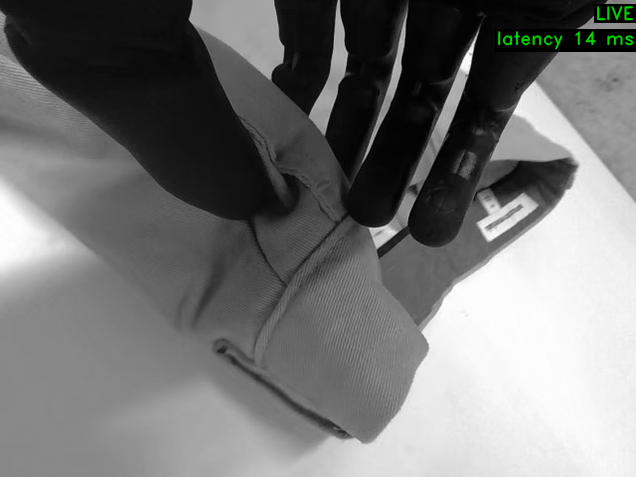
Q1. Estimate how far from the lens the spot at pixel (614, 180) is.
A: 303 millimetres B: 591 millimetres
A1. B

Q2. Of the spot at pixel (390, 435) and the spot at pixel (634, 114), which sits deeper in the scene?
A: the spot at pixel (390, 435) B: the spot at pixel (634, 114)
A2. B

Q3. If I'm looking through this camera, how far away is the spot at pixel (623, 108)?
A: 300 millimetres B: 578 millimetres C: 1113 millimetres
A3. B

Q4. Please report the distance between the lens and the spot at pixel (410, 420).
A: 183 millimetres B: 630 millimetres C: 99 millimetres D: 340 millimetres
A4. A

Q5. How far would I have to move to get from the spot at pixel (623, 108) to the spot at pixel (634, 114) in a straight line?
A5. 17 millimetres

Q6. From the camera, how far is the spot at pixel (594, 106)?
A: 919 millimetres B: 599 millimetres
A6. B

